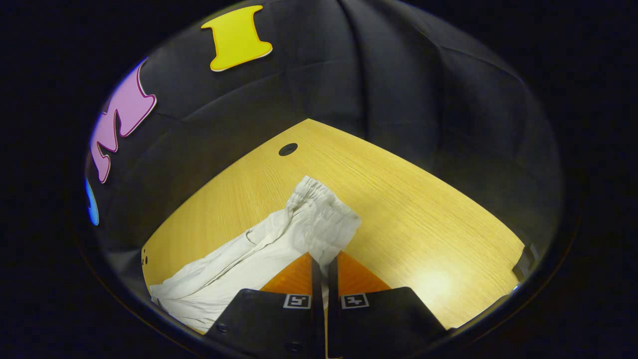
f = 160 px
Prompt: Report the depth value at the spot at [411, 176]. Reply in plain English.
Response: Its depth is about 21.4 centimetres.

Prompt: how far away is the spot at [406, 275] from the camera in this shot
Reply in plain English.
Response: Looks like 12.3 centimetres.

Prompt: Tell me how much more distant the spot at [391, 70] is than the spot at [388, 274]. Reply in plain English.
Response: Something like 18.7 centimetres.

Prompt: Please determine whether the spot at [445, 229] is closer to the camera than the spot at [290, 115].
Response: Yes.

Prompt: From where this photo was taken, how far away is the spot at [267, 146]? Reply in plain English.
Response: That's 44.7 centimetres.

